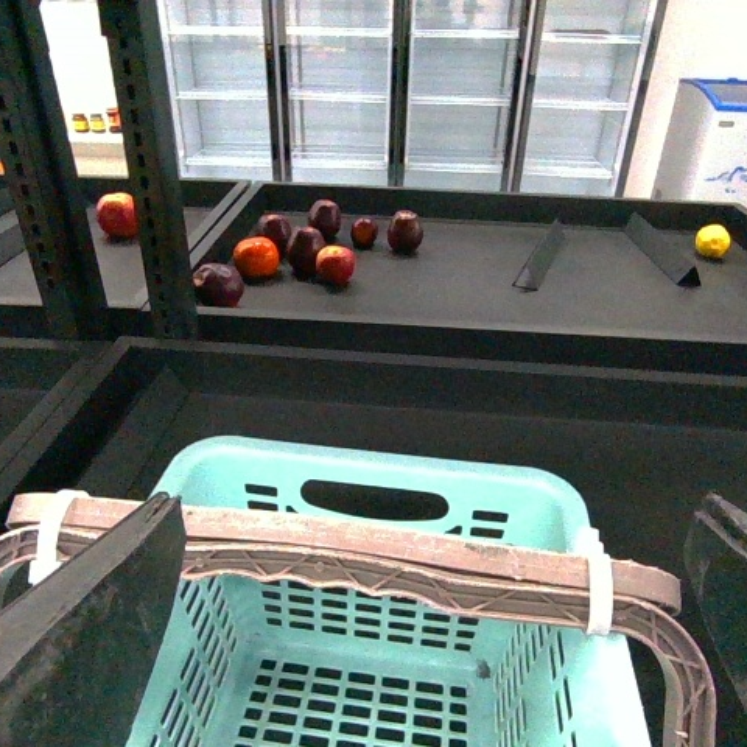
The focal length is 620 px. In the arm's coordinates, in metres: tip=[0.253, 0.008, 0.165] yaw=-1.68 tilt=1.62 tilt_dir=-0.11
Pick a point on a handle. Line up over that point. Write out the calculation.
Handle: pixel (392, 551)
Going straight down, the gripper lands: below the image
Error right in the image ≈ 0.001 m
Error up in the image ≈ 0.094 m
Image right, in the arm's axes = (cos(yaw), sin(yaw)) = (cos(-1.68), sin(-1.68)) = (-0.109, -0.994)
Image up, in the arm's axes = (-sin(yaw), cos(yaw)) = (0.994, -0.109)
Move = error right · image right + error up · image up = 0.001 · (-0.109, -0.994) + 0.094 · (0.994, -0.109) = (0.093, -0.011) m
Goal = tip + move = (0.253, 0.008) + (0.093, -0.011) = (0.346, -0.003) m
Length of the move = √(0.093² + (-0.011)²) = 0.094 m
Lined up before the move (within 0.02 m)? 0.094 ≥ 0.02, so no
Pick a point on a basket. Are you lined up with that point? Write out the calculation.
Basket: pixel (363, 469)
Going straight down, the gripper lands: below the image
Error right in the image ≈ -0.010 m
Error up in the image ≈ 0.289 m
Image right, in the arm's axes = (cos(yaw), sin(yaw)) = (cos(-1.68), sin(-1.68)) = (-0.109, -0.994)
Image up, in the arm's axes = (-sin(yaw), cos(yaw)) = (0.994, -0.109)
Move = error right · image right + error up · image up = -0.010 · (-0.109, -0.994) + 0.289 · (0.994, -0.109) = (0.288, -0.022) m
Goal = tip + move = (0.253, 0.008) + (0.288, -0.022) = (0.541, -0.014) m
Length of the move = √(0.288² + (-0.022)²) = 0.289 m
Lined up (within 0.02 m)? 0.289 ≥ 0.02, so no
